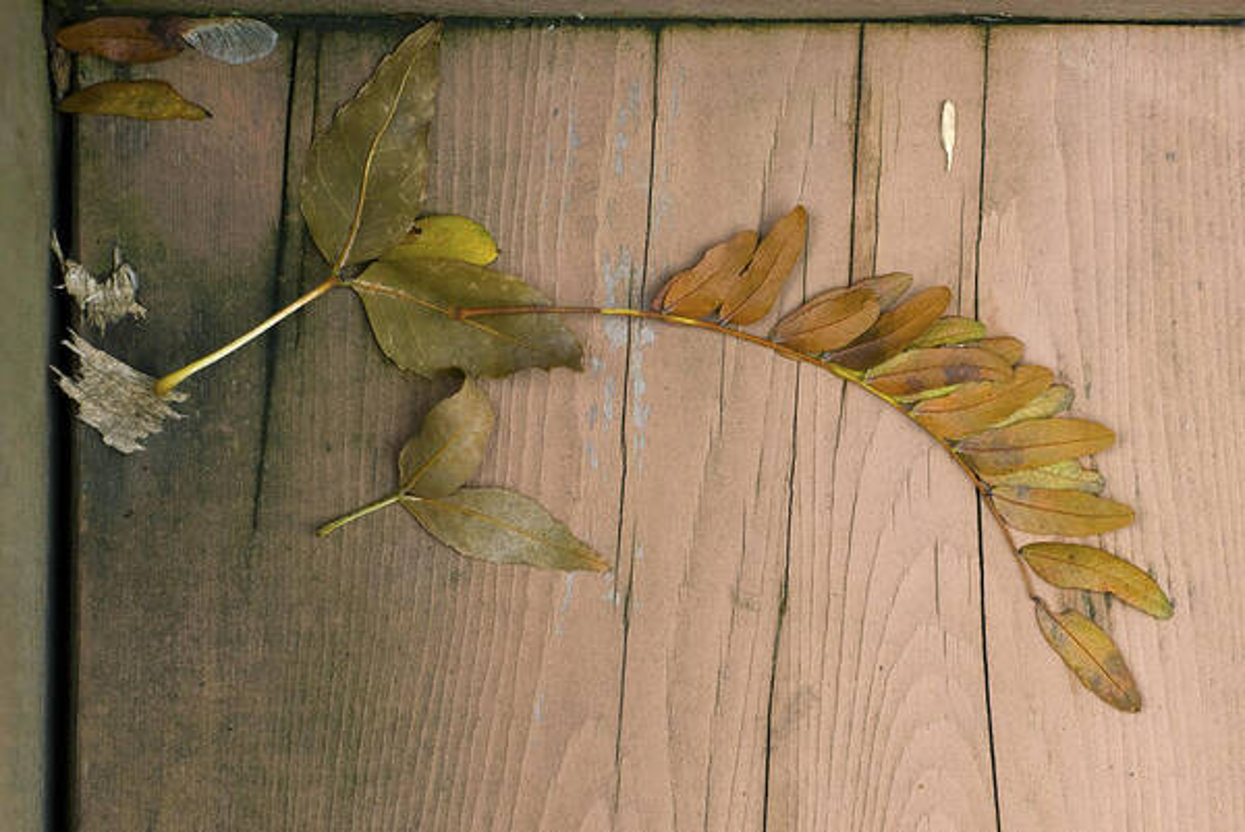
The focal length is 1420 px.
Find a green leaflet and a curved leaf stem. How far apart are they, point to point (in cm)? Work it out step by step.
Green leaflet: at (374, 156), depth ≈ 32.6 cm
Curved leaf stem: at (787, 355), depth ≈ 33.8 cm
Offset across the image ≈ 10.6 cm
Depth offset = 33.8 - 32.6 = 1.2 cm
Total distance = √(offset across the image² + depth offset²) = √(10.6² + 1.2²) = 10.7 cm
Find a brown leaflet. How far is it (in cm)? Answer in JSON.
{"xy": [1034, 445], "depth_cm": 33.2}
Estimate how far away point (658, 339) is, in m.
0.341
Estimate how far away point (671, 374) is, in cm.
34.1
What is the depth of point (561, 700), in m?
0.340
